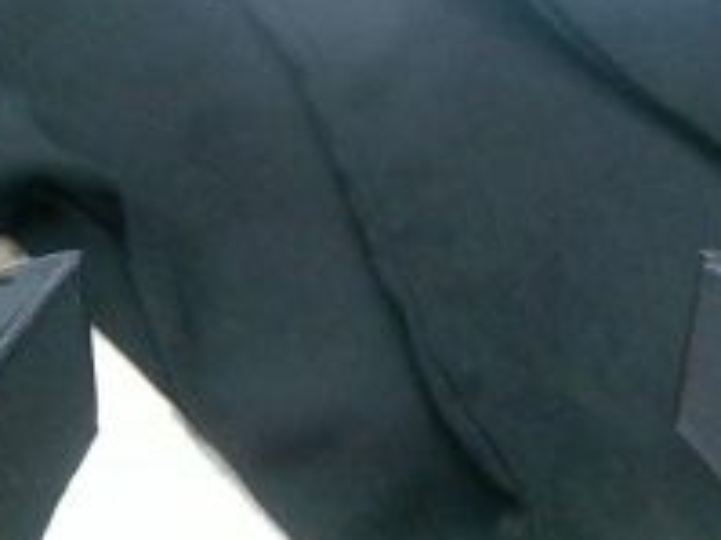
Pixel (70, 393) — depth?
8.6 centimetres
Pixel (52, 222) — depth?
13.0 centimetres
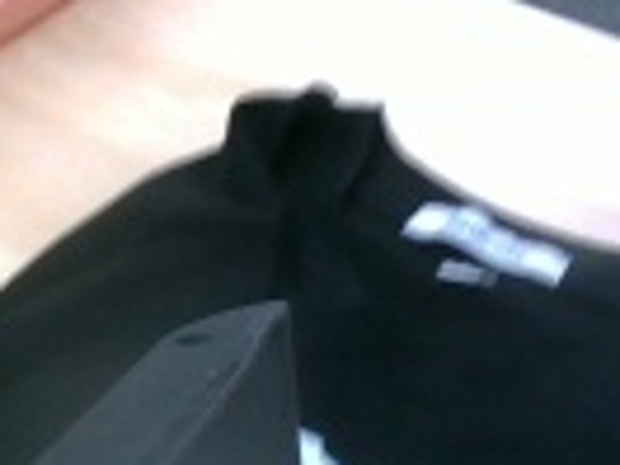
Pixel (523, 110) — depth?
37.0 centimetres
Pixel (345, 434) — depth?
28.6 centimetres
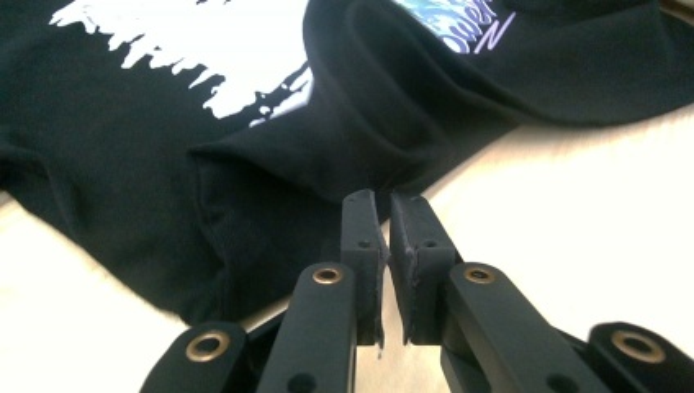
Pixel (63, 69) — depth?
17.3 centimetres
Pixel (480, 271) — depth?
7.3 centimetres
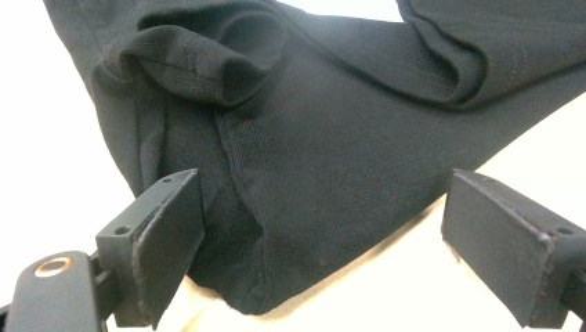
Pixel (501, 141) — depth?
10.0 centimetres
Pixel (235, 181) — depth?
9.1 centimetres
